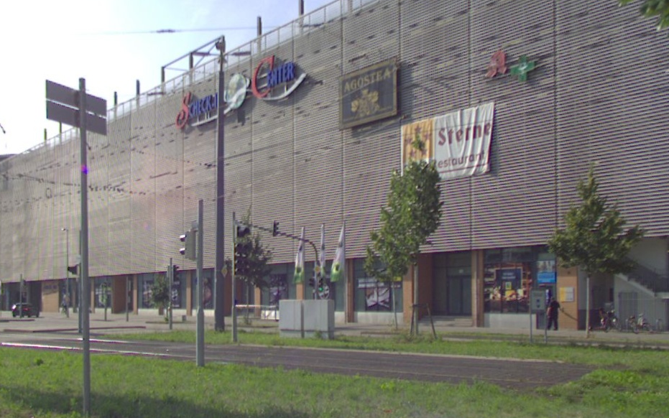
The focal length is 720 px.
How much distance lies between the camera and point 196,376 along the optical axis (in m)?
12.5

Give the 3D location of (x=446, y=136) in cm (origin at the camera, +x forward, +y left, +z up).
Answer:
(4720, -674, 431)

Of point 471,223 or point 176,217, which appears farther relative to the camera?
point 176,217

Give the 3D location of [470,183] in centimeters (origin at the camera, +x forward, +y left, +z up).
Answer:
(4617, -806, 139)

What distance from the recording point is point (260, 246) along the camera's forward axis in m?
48.0

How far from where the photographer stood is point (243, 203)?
6208 cm

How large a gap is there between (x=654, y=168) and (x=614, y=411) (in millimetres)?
32052

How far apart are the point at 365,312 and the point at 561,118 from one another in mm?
18021

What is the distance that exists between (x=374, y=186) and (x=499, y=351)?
106ft

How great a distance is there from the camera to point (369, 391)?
34.5ft

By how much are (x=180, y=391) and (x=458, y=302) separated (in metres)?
40.4

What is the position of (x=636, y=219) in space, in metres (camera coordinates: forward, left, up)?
(38.71, -14.61, -0.65)

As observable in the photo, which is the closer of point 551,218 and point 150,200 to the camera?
point 551,218

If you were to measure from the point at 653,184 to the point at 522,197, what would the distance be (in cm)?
723

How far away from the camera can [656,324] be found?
39.6 metres

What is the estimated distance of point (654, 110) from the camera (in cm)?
4093

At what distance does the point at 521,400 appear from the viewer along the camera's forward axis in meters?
9.84

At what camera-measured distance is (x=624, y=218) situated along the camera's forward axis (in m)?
32.9

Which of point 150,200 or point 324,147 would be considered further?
point 150,200

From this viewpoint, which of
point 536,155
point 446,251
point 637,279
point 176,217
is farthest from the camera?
point 176,217

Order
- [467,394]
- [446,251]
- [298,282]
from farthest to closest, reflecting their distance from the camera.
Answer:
1. [298,282]
2. [446,251]
3. [467,394]

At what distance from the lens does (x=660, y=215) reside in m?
38.7

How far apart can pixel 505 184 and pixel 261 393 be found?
36333 mm
